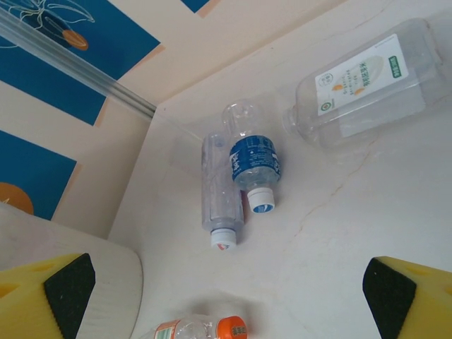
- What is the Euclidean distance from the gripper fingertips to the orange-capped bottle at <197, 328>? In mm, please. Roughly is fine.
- about 263 millimeters
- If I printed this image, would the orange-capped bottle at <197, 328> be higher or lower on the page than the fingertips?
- lower
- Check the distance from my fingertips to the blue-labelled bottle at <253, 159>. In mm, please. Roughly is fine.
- about 250 millimeters
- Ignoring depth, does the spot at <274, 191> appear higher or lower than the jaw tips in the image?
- higher
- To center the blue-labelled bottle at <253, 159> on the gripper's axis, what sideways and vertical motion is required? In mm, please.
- 31 millimeters right, then 68 millimeters down
